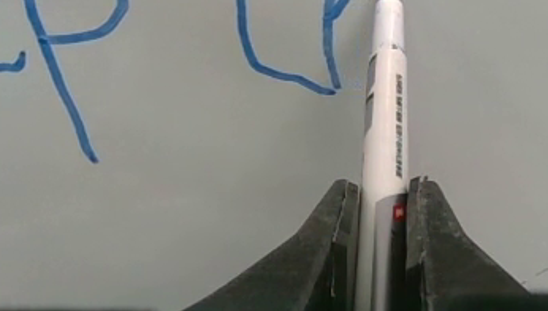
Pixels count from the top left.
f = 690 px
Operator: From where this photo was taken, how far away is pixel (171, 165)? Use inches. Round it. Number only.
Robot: 9
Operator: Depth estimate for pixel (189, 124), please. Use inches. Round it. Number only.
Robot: 9
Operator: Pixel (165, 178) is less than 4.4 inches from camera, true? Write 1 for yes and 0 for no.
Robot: 0
